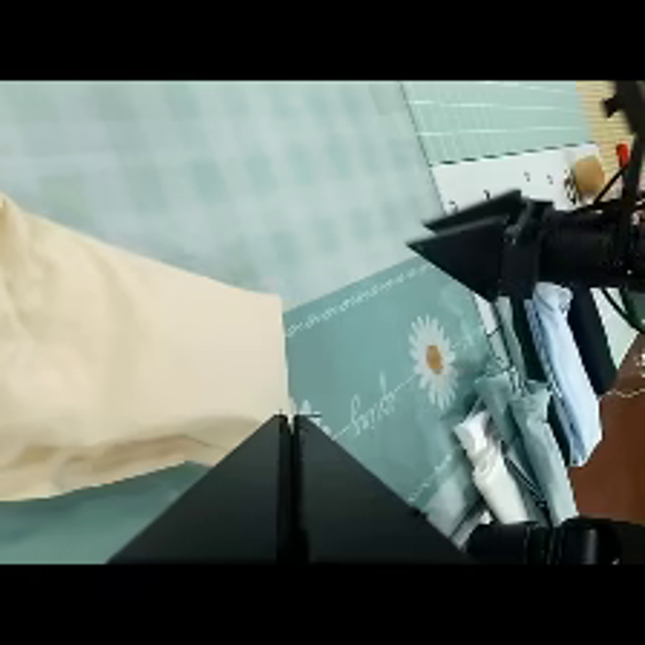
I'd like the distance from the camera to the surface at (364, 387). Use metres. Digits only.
0.733
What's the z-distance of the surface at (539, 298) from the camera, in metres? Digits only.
1.058
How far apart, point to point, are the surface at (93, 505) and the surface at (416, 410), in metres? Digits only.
0.441
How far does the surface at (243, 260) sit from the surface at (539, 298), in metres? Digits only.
0.597
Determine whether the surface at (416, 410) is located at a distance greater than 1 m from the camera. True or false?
False.
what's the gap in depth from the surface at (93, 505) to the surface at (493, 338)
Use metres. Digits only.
0.566
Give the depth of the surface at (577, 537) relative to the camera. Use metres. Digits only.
0.689
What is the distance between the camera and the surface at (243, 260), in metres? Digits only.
0.631
